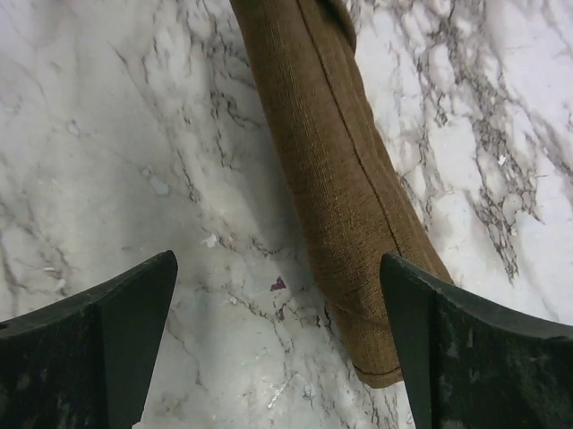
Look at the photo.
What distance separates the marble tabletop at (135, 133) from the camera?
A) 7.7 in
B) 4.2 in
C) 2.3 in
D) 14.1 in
A

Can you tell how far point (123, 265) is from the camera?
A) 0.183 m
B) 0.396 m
A

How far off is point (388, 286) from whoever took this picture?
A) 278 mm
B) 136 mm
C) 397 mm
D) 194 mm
B

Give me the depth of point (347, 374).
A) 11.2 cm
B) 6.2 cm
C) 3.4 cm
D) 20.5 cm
D

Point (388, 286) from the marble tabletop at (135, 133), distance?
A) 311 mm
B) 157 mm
B

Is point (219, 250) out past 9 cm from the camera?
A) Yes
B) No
A

